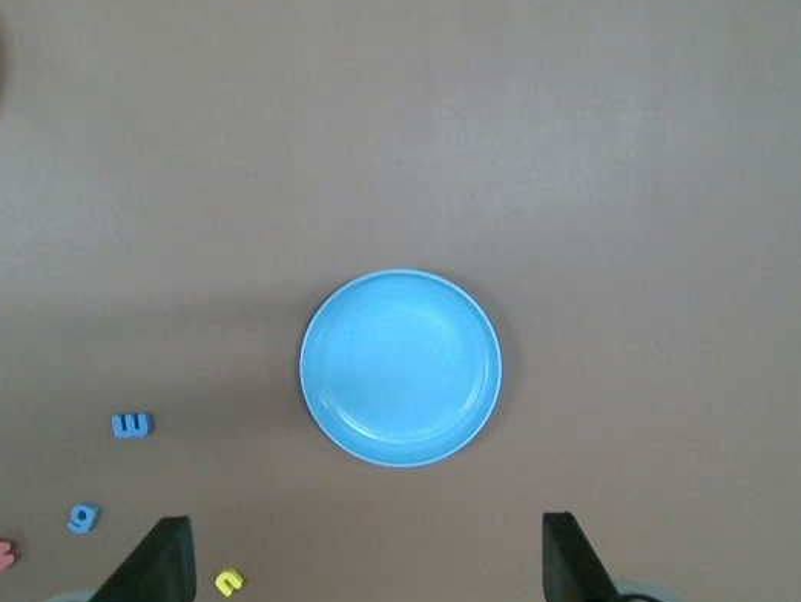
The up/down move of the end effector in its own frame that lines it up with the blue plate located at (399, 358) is 4 centimeters down.
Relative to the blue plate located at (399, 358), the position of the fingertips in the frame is lower.
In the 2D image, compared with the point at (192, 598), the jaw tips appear higher.
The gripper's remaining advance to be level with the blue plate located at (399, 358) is 43 centimeters.
